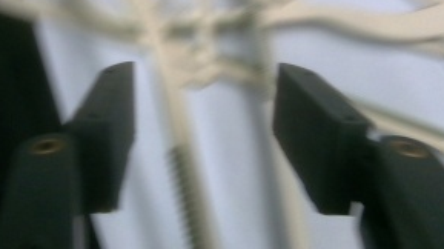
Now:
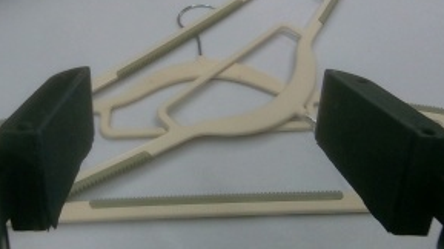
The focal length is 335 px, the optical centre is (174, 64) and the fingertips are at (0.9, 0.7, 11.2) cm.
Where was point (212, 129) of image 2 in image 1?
[336, 19]
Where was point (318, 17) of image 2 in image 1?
out of view
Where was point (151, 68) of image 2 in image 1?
out of view
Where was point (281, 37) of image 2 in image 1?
out of view
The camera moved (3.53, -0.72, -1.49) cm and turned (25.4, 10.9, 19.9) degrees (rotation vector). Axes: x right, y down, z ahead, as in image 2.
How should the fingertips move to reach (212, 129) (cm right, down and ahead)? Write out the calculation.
Same point in image 1: (336, 19)
Lens distortion: small
With the camera's turn undone = (336, 19) rotated by (-25.4, -10.9, -19.9) degrees = (266, 126)
Parallax in x = 266 − 212 = 54 px
Pixels from centre = 266 − 174 = 92 px
Depth = (focal length × move right − pixels from centre × move ahead) ÷ parallax = (335 × 3.53 − 92 × (-1.49)) ÷ 54 = (1182.55 − (-137.08)) ÷ 54 = 1319.63 ÷ 54 = 24.4 cm
Right of the camera = (x − centre x) × depth ÷ focal length = (212 − 174) × 24.4 ÷ 335 = 2.8 cm
Down from the camera = (y − centre y) × depth ÷ focal length = (129 − 64) × 24.4 ÷ 335 = 4.7 cm
Offset = (right, down, depth) − fingertips = (2.8, 4.7, 24.4) − (0.9, 0.7, 11.2) = (1.9, 4.0, 13.2) cm
If I closed now, would that point be between the fingertips? no
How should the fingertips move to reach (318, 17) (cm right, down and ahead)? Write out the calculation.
Same point in image 1: out of view, so can't triangulate
Depth by eye ≈ 31.8 cm
Right of the camera = (x − centre x) × depth ÷ focal length = (318 − 174) × 31.8 ÷ 335 = 13.7 cm
Down from the camera = (y − centre y) × depth ÷ focal length = (17 − 64) × 31.8 ÷ 335 = -4.5 cm
Offset = (right, down, depth) − fingertips = (13.7, -4.5, 31.8) − (0.9, 0.7, 11.2) = (12.8, -5.2, 20.6) cm
If I closed now, would that point be between the fingertips? no
